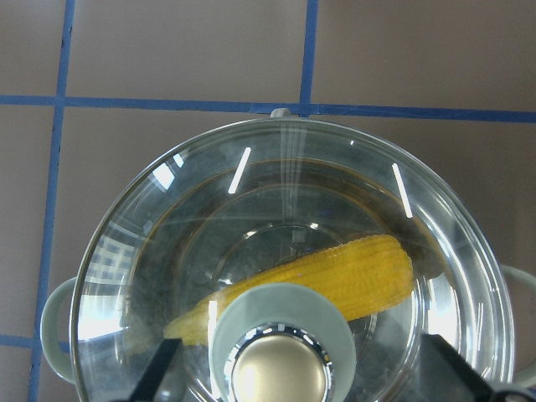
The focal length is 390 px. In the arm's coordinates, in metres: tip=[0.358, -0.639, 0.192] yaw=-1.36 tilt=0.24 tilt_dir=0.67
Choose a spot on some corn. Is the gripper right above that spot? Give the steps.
Corn: pixel (363, 275)
Going straight down, the gripper lands at: (299, 344)
Offset right in the picture ≈ 0.039 m
Offset up in the picture ≈ 0.020 m
Picture right, in the arm's axes = (cos(yaw), sin(yaw)) = (cos(-1.36), sin(-1.36)) = (0.209, -0.978)
Picture up, in the arm's axes = (-sin(yaw), cos(yaw)) = (0.978, 0.209)
Move = offset right * picture right + offset up * picture up = 0.039 * (0.209, -0.978) + 0.020 * (0.978, 0.209) = (0.028, -0.034) m
Goal = tip + move = (0.358, -0.639) + (0.028, -0.034) = (0.386, -0.673) m
Length of the move = sqrt(0.028^2 + (-0.034)^2) = 0.044 m
Lined up (within 0.02 m)? 0.044 >= 0.02, so no
